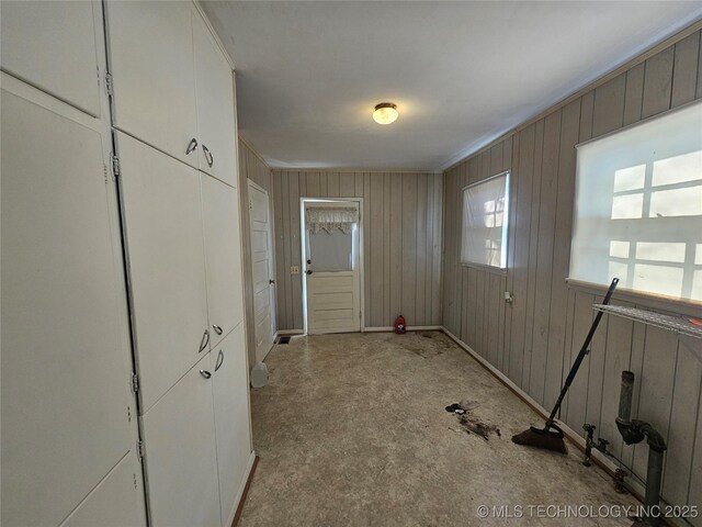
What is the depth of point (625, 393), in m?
1.583
